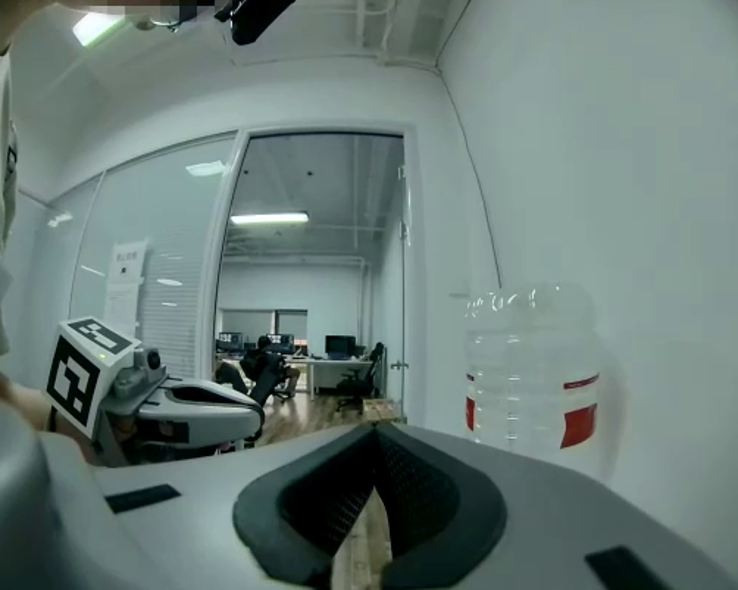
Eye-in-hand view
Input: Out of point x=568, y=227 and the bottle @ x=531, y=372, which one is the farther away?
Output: point x=568, y=227
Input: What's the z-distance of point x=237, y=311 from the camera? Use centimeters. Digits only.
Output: 435.1
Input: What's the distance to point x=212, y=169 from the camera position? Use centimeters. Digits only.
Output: 98.4
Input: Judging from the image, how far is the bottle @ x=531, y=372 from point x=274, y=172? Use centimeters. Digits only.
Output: 377.3
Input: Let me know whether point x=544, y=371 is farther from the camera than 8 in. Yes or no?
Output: yes
